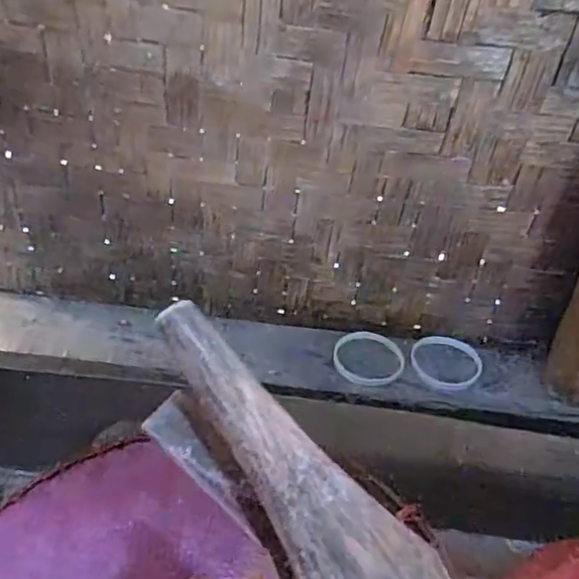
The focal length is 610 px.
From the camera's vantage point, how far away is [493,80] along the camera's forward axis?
0.57 metres

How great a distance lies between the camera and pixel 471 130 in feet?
2.00

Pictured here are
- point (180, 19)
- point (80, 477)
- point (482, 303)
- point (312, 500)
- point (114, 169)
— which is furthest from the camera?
point (482, 303)

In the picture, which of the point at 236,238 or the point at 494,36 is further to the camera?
the point at 236,238

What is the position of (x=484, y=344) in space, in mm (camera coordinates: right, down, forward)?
(260, 73, 811)

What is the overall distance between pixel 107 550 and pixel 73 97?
0.44m

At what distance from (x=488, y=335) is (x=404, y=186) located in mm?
264

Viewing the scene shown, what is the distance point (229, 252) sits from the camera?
29.93 inches

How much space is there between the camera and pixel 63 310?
81.6 centimetres

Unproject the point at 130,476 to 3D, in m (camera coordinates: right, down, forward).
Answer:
(-0.131, 0.154, 0.501)

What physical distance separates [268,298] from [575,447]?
1.309ft

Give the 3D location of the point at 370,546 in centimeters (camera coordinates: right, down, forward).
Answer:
(3.5, 11.0, 26.2)

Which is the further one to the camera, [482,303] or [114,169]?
[482,303]

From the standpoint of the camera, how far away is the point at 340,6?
0.54 metres

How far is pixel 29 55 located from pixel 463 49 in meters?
0.42

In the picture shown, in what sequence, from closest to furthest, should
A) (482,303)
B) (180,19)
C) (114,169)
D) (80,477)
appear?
(80,477), (180,19), (114,169), (482,303)

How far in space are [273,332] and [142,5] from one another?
0.42 metres

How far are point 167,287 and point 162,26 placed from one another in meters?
0.35

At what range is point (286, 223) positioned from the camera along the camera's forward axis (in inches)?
28.28

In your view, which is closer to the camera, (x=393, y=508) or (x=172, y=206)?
(x=393, y=508)

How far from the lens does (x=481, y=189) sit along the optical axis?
65.6 centimetres

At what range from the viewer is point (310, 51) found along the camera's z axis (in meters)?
0.57

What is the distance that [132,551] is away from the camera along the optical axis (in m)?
0.46
